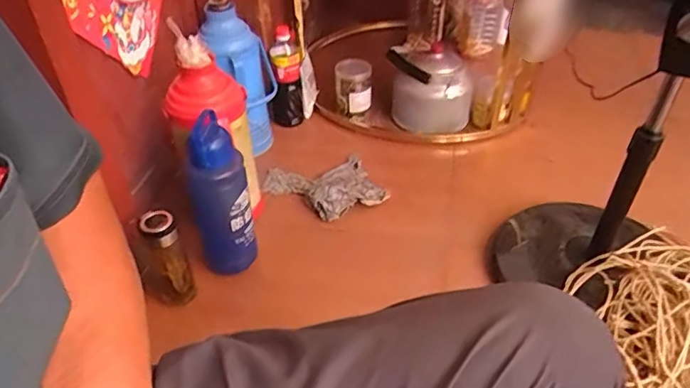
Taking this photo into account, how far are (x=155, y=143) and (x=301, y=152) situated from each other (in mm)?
465

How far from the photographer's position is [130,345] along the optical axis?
31.5 centimetres

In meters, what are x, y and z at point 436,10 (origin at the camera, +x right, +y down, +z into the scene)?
(0.258, -0.520, 1.455)

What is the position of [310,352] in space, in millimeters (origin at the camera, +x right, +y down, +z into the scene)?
(-24, 112, 364)

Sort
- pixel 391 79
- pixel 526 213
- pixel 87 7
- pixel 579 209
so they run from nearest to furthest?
pixel 87 7
pixel 579 209
pixel 526 213
pixel 391 79

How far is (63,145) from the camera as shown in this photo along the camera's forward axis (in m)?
0.316

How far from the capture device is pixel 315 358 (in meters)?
0.360

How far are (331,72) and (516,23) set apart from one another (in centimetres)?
47.4

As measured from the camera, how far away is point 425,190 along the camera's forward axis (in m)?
1.142

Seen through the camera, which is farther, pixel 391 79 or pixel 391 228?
pixel 391 79

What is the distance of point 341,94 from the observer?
4.311ft

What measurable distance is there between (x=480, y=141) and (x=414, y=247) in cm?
37.2

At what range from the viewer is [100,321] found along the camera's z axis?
31.2 cm

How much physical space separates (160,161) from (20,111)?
2.790ft

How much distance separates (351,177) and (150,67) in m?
0.490

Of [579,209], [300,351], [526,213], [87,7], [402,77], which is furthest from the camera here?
[402,77]

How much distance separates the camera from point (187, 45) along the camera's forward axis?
2.885 feet

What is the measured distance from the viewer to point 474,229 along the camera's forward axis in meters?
1.059

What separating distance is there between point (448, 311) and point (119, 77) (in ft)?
2.666

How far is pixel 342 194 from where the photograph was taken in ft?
3.598

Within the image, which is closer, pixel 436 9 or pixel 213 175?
pixel 213 175

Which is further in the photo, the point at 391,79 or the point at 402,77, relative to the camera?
the point at 391,79

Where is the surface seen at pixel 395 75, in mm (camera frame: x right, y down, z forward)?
(132, -312, 1356)
